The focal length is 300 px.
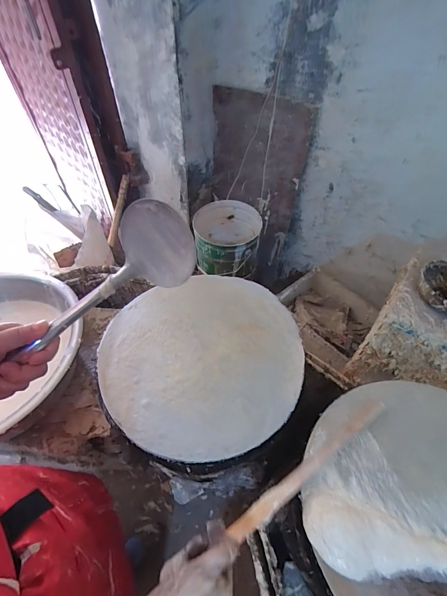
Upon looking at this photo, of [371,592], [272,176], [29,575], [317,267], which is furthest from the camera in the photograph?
[317,267]

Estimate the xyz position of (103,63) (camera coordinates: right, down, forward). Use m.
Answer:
(-0.464, -0.892, 1.208)

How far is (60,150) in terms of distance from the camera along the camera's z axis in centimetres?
173.1

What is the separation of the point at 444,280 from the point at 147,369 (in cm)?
69.6

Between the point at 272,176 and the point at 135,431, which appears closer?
the point at 135,431

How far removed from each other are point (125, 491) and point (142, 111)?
1603mm

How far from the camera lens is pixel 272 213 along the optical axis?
154.5 centimetres

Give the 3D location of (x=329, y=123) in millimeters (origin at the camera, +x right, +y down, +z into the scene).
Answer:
(378, -621, 1141)

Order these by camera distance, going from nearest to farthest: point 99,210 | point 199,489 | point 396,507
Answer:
point 396,507 → point 199,489 → point 99,210

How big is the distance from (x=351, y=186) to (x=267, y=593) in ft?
4.137

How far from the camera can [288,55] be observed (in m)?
1.083

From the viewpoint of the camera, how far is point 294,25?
1018 millimetres

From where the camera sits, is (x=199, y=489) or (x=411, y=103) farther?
(x=411, y=103)

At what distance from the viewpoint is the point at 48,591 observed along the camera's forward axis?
28.3 cm

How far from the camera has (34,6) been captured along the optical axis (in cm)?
104.3

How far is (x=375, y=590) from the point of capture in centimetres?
36.1

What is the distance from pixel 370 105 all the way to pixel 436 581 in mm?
1187

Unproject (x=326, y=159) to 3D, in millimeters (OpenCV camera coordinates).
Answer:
(402, -537, 1240)

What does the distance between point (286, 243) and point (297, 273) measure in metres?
0.222

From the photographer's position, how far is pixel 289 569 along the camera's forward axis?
1.949 ft

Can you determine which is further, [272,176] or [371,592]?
[272,176]

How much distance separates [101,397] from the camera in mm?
526

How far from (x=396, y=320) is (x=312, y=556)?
1.553 ft
